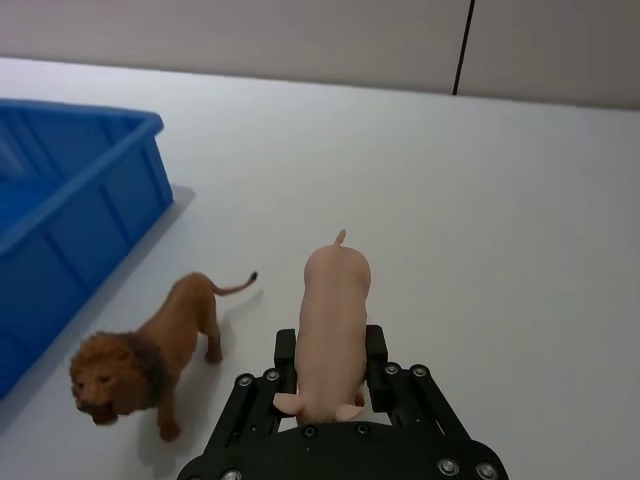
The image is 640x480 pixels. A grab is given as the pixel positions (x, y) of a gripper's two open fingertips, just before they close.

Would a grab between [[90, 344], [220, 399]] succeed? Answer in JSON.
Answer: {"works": true}

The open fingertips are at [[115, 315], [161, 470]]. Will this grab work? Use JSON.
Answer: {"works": true}

